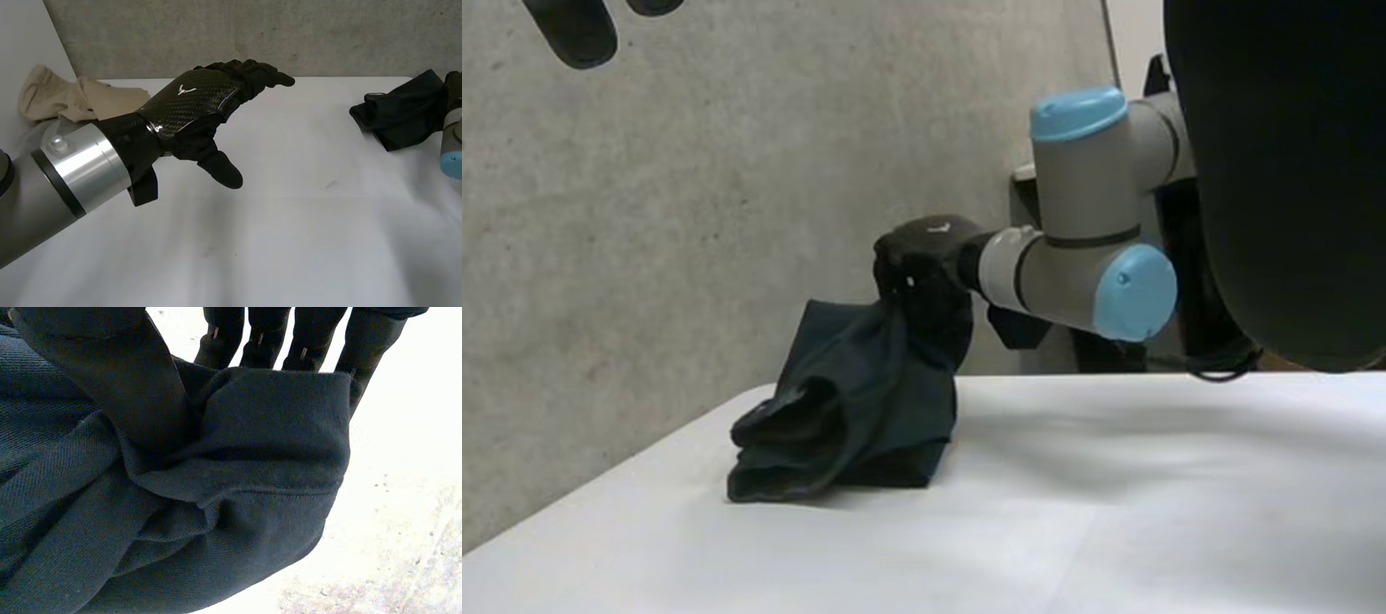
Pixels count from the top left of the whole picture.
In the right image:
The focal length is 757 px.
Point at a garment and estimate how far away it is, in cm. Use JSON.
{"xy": [841, 413], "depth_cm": 62.2}
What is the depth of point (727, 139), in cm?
103.6
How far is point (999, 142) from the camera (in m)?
1.803
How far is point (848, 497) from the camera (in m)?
0.618
